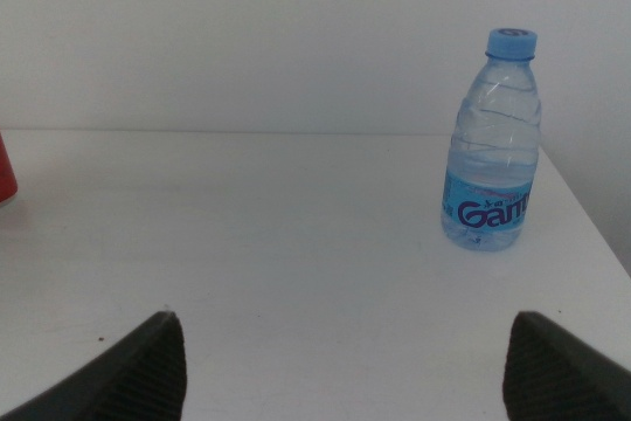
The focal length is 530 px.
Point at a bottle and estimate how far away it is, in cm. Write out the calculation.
Location: (493, 153)
Edges: (474, 249), (518, 29)
Apparent span = sqrt((518 - 474)^2 + (249 - 29)^2) = 224 px
Real span ≈ 16.7 cm
Depth = focal length * real span / apparent span = 530 * 16.7 / 224 = 39.5 cm
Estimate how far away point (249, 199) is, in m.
0.50
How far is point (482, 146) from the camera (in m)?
0.39
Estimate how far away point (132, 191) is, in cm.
51.7
